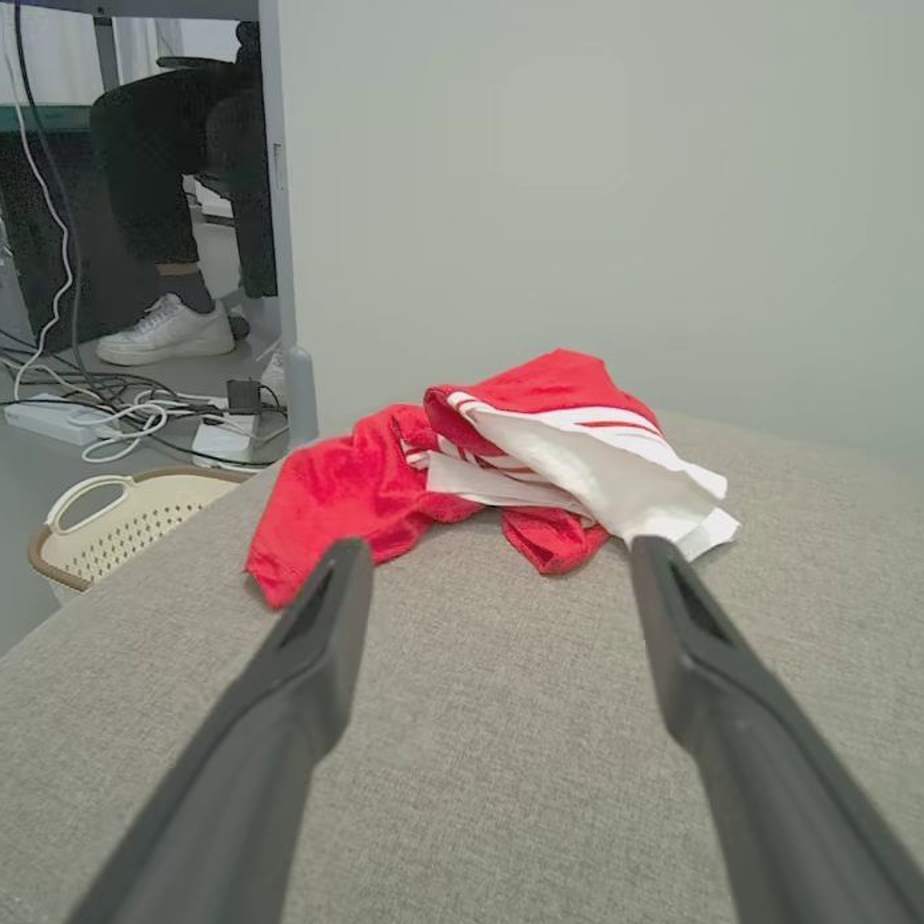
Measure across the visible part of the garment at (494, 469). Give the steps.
True size: about 20.3 cm
Edges: (270, 495), (670, 449)
Size in pixels = sqrt((670 - 270)^2 + (495 - 449)^2) = 403 px
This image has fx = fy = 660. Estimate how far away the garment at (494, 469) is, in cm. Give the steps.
Distance = focal length * true size / size in pixels = 660 * 20.3 / 403 = 33.2 cm
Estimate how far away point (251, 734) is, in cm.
6.8
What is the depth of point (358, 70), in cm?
72.6
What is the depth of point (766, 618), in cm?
29.1
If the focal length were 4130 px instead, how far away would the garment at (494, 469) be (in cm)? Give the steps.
Distance = focal length * true size / size in pixels = 4130 * 20.3 / 403 = 208.0 cm
